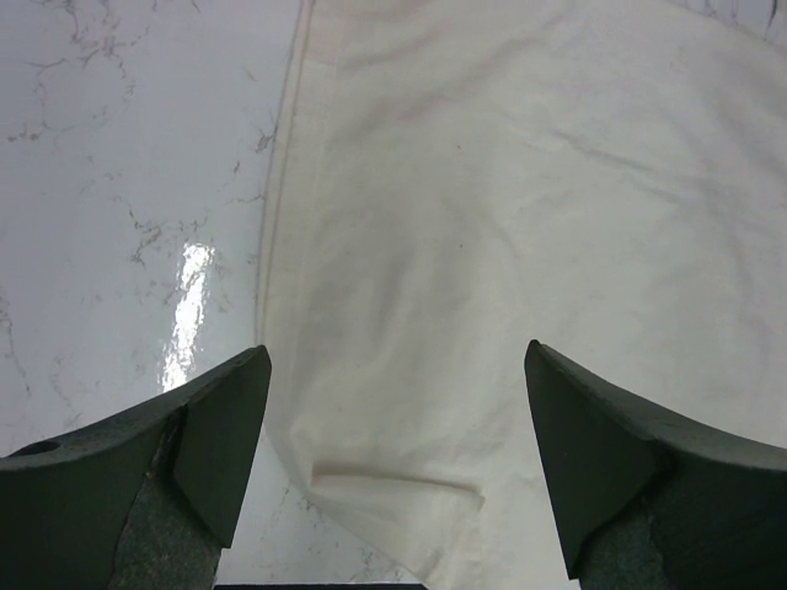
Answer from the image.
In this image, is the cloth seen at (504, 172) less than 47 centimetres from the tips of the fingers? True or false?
True

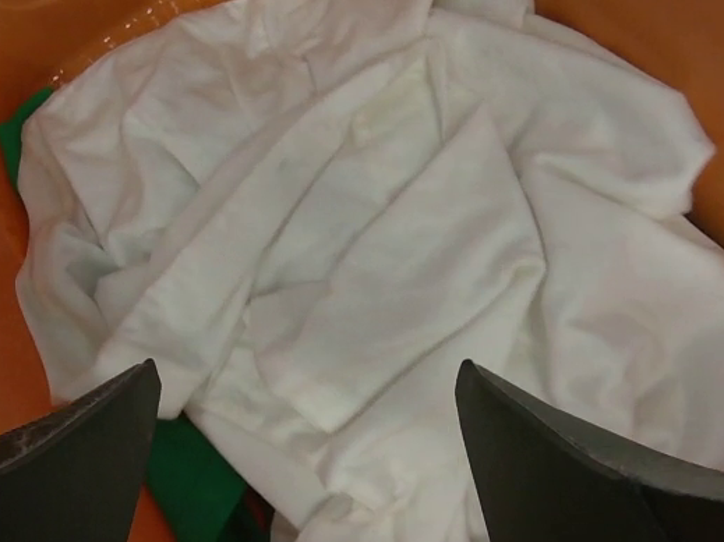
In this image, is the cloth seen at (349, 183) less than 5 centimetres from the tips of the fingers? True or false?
False

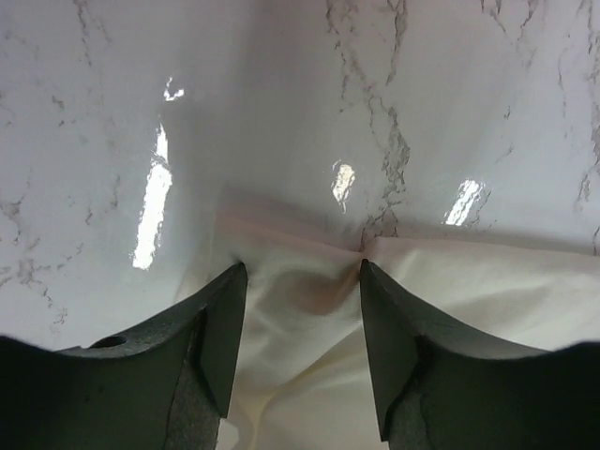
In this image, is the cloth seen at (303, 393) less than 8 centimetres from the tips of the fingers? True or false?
True

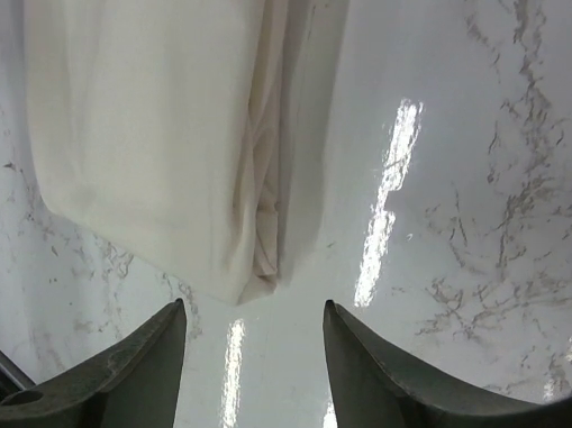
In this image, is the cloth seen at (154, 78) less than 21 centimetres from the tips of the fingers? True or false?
True

